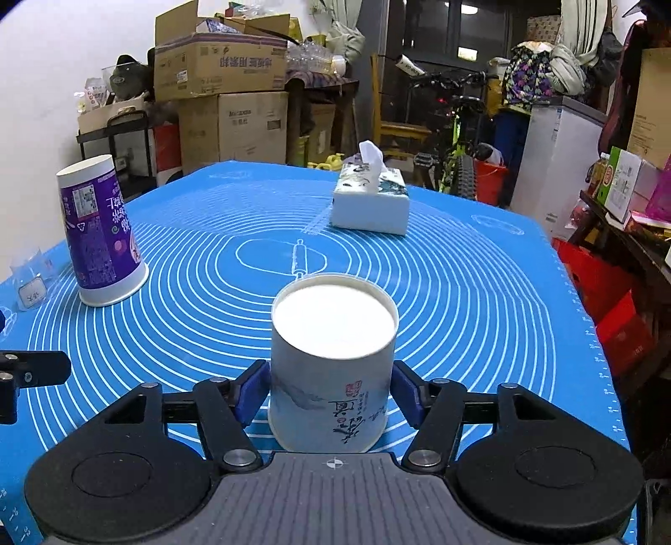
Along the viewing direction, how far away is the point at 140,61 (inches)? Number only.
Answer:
32.8
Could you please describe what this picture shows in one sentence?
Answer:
A black and blue gripper is positioned around a white cup on a table covered with a blue patterned mat, with other household items around it and a cluttered room behind.
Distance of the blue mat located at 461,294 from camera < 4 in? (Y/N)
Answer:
N.
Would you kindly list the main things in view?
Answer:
Gripper, cups, tissue box, blue mat, cardboard boxes, bicycle
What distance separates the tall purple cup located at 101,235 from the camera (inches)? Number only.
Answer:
7.7
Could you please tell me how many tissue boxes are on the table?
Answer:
One tissue box
